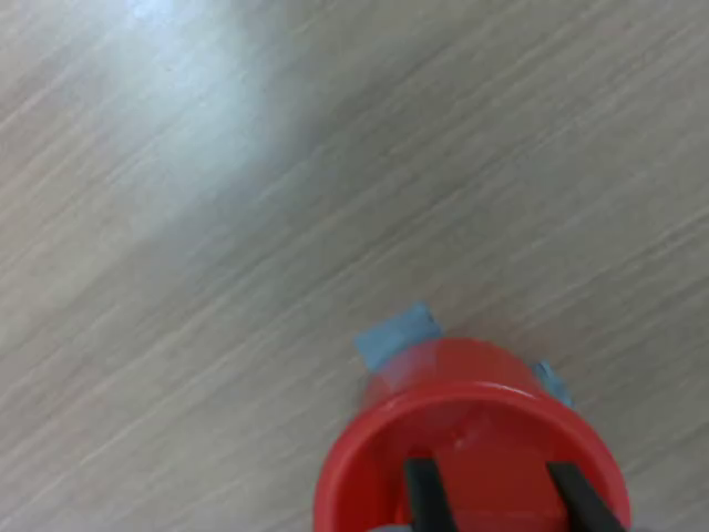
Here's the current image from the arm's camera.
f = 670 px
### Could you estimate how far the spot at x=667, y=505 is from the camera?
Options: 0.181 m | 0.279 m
0.279 m

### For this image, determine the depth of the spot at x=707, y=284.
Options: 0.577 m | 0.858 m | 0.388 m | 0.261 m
0.261 m

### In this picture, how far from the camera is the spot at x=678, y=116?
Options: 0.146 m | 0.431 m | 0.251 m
0.251 m

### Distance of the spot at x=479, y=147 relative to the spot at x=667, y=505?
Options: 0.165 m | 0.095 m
0.165 m

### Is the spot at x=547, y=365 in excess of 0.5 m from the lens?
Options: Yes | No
No

